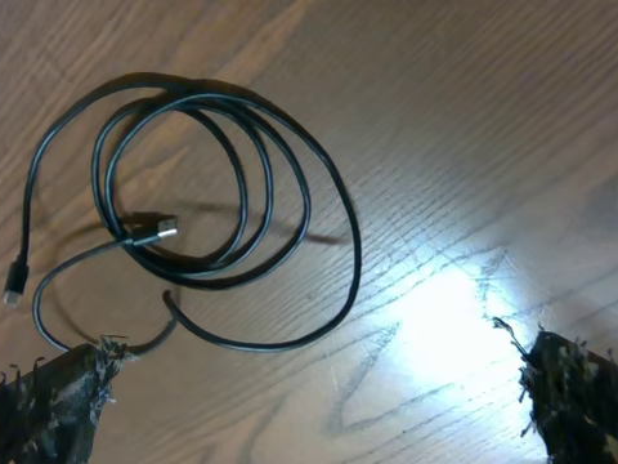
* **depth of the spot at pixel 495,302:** 27 cm
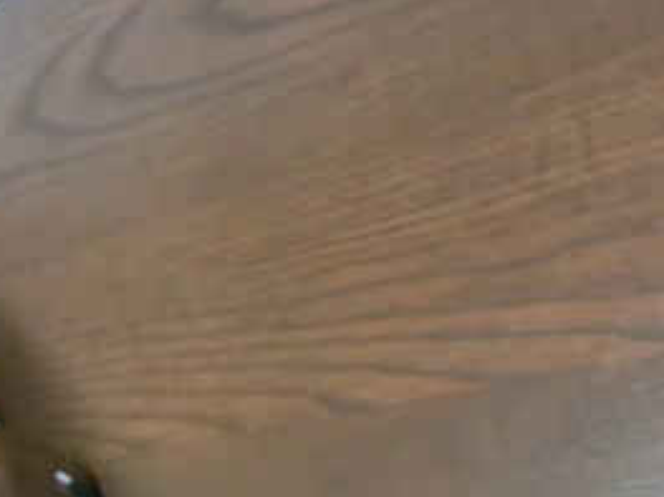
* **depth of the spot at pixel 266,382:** 47 cm
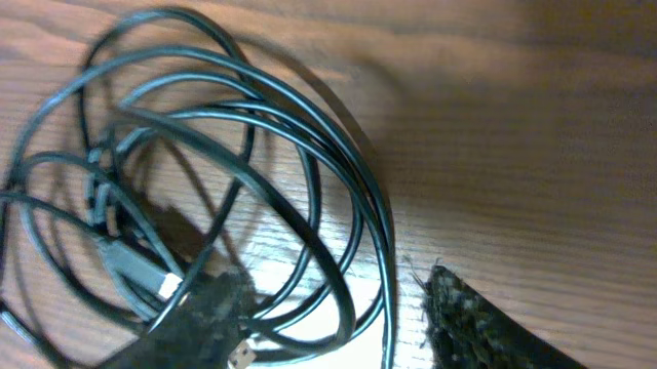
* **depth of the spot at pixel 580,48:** 12 cm
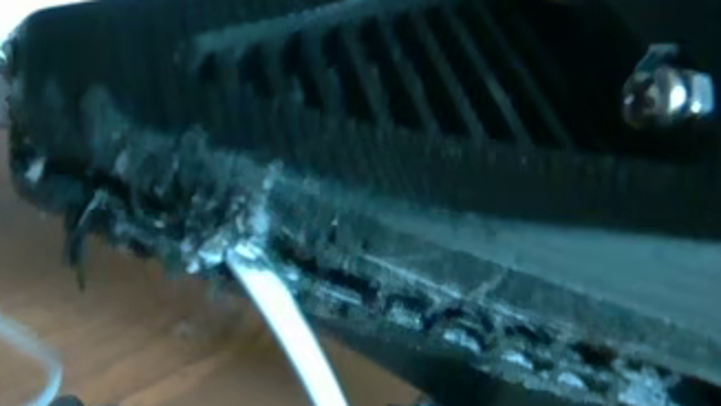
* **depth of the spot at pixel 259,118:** 6 cm
